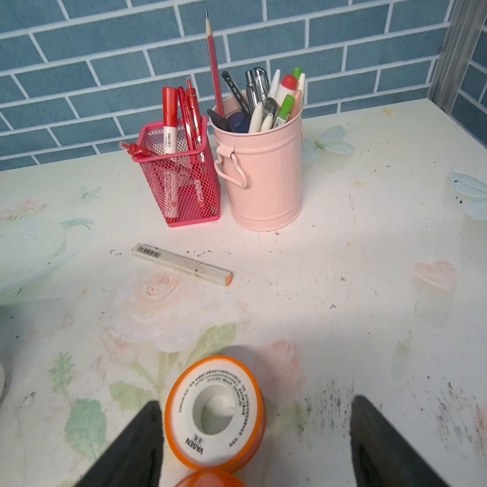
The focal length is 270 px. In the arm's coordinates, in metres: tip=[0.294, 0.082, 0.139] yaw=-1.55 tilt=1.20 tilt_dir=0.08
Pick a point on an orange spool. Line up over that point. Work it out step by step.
Orange spool: at (214, 414)
Where the gripper would land: (279, 463)
Error right in the image ~ -0.049 m
Error up in the image ~ 0.030 m
Image right, in the arm's axes = (cos(yaw), sin(yaw)) = (cos(-1.55), sin(-1.55)) = (0.021, -1.000)
Image up, in the arm's axes = (-sin(yaw), cos(yaw)) = (1.000, 0.021)
Move = error right * image right + error up * image up = -0.049 * (0.021, -1.000) + 0.030 * (1.000, 0.021) = (0.029, 0.050) m
Target = tip + move = (0.294, 0.082) + (0.029, 0.050) = (0.323, 0.132) m
Distance to move = sqrt(0.029**2 + 0.050**2) = 0.058 m
Lined up already (within 0.02 m)? 0.058 >= 0.02, so no
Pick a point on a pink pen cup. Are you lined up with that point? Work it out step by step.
Pink pen cup: at (262, 169)
Where the gripper would land: (279, 463)
Error right in the image ~ 0.004 m
Error up in the image ~ 0.215 m
Image right, in the arm's axes = (cos(yaw), sin(yaw)) = (cos(-1.55), sin(-1.55)) = (0.021, -1.000)
Image up, in the arm's axes = (-sin(yaw), cos(yaw)) = (1.000, 0.021)
Move = error right * image right + error up * image up = 0.004 * (0.021, -1.000) + 0.215 * (1.000, 0.021) = (0.215, 0.001) m
Target = tip + move = (0.294, 0.082) + (0.215, 0.001) = (0.509, 0.083) m
Distance to move = sqrt(0.215**2 + 0.001**2) = 0.215 m
Lined up (within 0.02 m)? 0.215 >= 0.02, so no
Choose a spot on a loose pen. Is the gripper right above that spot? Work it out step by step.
Loose pen: at (182, 263)
Where the gripper would land: (279, 463)
Error right in the image ~ -0.097 m
Error up in the image ~ 0.174 m
Image right, in the arm's axes = (cos(yaw), sin(yaw)) = (cos(-1.55), sin(-1.55)) = (0.021, -1.000)
Image up, in the arm's axes = (-sin(yaw), cos(yaw)) = (1.000, 0.021)
Move = error right * image right + error up * image up = -0.097 * (0.021, -1.000) + 0.174 * (1.000, 0.021) = (0.172, 0.101) m
Target = tip + move = (0.294, 0.082) + (0.172, 0.101) = (0.466, 0.183) m
Distance to move = sqrt(0.172**2 + 0.101**2) = 0.199 m
Lined up (within 0.02 m)? 0.199 >= 0.02, so no
